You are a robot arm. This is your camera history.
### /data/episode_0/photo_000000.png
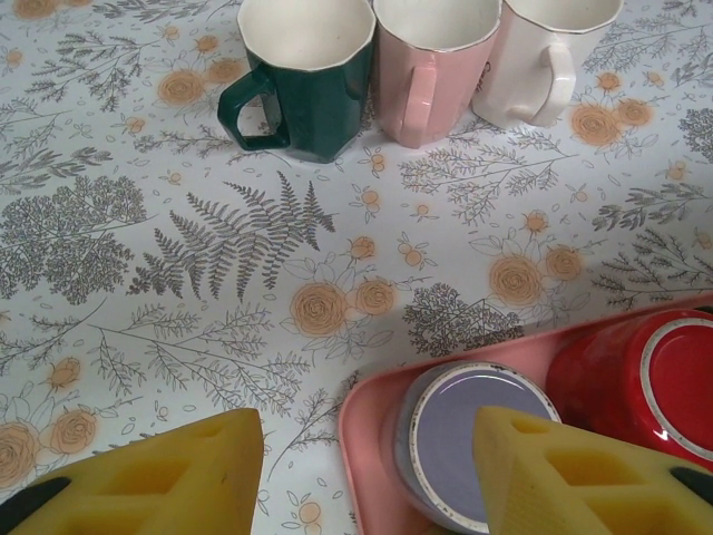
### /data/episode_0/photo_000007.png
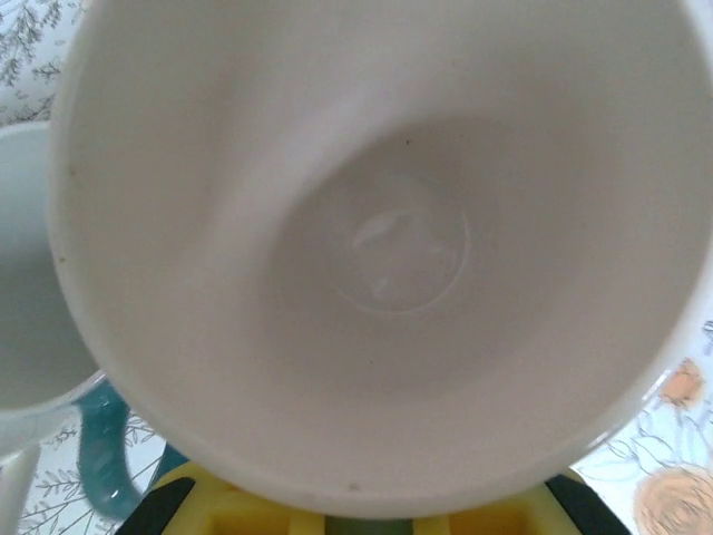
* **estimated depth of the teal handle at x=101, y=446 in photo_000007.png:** 5.0 inches.
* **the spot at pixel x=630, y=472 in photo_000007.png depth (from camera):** 7.4 inches.
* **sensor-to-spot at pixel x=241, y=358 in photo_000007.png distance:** 2.9 inches.
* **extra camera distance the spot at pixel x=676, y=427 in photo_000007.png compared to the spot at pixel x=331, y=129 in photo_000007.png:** 3.2 inches.
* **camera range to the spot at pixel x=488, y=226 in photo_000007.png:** 4.5 inches.
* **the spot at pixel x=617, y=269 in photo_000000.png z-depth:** 13.0 inches.
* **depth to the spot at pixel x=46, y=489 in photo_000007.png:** 8.4 inches.
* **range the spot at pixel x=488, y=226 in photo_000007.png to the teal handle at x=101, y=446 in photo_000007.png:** 5.0 inches.
